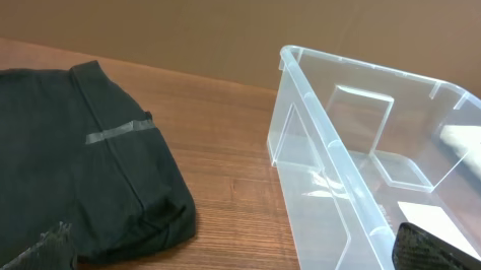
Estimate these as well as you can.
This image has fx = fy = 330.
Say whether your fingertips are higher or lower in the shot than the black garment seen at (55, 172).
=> lower
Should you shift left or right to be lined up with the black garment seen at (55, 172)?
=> left
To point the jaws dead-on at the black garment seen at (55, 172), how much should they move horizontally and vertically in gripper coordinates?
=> 6.1 in to the left, 3.5 in down
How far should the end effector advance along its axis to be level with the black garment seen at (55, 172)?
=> 6.3 in
